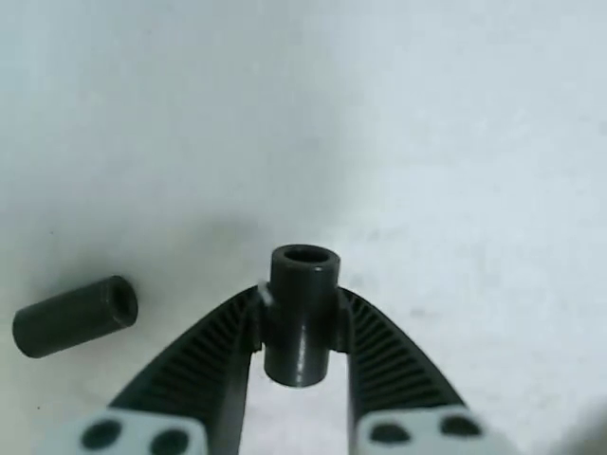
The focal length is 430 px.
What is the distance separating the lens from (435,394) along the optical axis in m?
0.085

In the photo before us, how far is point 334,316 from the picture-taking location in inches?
4.63

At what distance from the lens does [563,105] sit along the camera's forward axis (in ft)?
0.395

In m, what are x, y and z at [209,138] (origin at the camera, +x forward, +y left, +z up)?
(0.124, 0.030, 0.026)

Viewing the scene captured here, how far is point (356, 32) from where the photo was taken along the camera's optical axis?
116mm

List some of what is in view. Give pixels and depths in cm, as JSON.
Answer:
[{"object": "loose sleeve", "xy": [77, 315], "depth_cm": 12.6}, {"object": "black held sleeve", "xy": [303, 326], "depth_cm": 11.2}]

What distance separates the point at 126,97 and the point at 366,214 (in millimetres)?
77

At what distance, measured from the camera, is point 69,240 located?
0.439 ft

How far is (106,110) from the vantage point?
0.123m

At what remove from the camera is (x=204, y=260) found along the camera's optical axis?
5.30 inches

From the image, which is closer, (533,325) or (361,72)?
(361,72)

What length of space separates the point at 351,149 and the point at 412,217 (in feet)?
0.092

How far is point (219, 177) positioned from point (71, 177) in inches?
1.74

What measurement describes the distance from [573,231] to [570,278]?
1.5cm

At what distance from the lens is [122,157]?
0.415 feet

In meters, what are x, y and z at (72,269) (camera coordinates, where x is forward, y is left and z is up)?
(0.137, 0.076, -0.013)
